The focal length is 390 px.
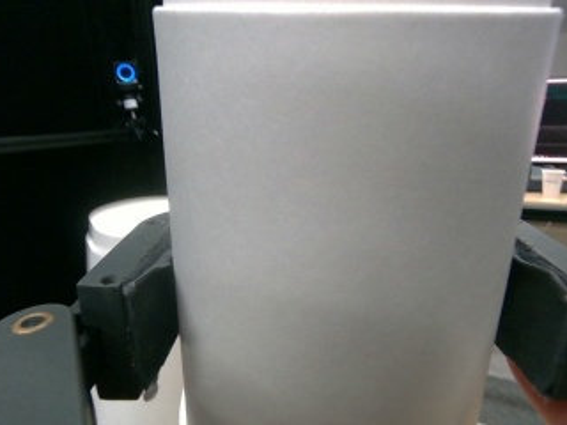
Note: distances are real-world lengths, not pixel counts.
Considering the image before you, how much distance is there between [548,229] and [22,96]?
1.74 metres

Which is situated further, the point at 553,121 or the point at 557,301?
the point at 553,121

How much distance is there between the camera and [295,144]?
0.159ft

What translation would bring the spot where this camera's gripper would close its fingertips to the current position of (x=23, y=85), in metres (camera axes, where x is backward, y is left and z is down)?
(-0.946, 0.714, -0.349)

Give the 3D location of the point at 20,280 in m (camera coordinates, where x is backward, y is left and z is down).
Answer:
(-1.087, 0.729, 0.190)

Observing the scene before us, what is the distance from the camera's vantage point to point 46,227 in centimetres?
114.3

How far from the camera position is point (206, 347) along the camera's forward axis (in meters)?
0.07

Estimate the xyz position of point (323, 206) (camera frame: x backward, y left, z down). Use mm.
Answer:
(-50, -5, -1)

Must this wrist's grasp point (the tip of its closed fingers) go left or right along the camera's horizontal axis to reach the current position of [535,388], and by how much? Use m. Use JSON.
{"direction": "right", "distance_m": 0.036}

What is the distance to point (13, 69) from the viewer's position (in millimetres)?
1031

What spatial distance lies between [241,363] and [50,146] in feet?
4.13

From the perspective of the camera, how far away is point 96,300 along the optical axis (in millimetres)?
65

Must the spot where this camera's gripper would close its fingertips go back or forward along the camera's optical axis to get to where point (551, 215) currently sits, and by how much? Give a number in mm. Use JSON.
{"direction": "forward", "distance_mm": 905}

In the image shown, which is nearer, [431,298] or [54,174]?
[431,298]

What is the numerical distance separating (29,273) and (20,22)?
2.236 feet

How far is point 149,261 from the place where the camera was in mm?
74

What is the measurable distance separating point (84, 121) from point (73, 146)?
10.3cm

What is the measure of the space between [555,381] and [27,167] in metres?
1.26

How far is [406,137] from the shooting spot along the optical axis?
1.85 inches

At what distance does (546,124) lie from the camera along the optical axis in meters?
1.58

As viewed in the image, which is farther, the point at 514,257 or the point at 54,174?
the point at 54,174

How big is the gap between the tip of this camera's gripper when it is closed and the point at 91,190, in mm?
1327

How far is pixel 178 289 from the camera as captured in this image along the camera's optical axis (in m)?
0.07

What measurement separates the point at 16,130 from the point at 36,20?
0.31m

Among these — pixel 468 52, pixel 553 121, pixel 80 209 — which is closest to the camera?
pixel 468 52

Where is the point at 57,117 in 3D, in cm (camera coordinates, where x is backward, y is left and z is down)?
(-115.0, 66.4, -27.9)

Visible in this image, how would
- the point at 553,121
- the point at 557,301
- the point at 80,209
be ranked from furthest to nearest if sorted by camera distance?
the point at 553,121, the point at 80,209, the point at 557,301
